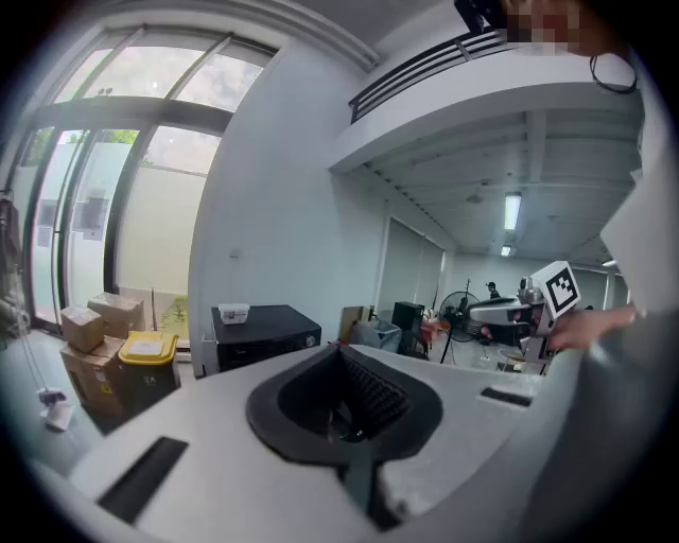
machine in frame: Y
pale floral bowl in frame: N
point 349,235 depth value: 2.0 m
